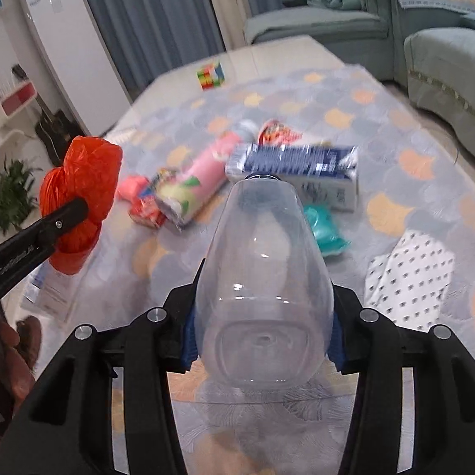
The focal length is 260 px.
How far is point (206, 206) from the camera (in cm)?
30.6
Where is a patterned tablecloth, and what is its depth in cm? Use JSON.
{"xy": [410, 135], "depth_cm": 30.8}
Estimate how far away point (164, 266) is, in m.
0.258
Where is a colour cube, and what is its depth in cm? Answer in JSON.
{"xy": [211, 75], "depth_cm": 61.7}
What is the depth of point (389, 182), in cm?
26.3
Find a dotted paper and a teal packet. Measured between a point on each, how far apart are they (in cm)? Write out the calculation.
Dotted paper: pixel (410, 276), depth ≈ 16.8 cm
Teal packet: pixel (322, 230), depth ≈ 21.3 cm
Gap in the image plane ≈ 7.0 cm
Depth gap = 21.3 - 16.8 = 4.5 cm
Straight-line distance = √(gap in the image plane² + depth gap²) = √(7.0² + 4.5²) = 8.3 cm
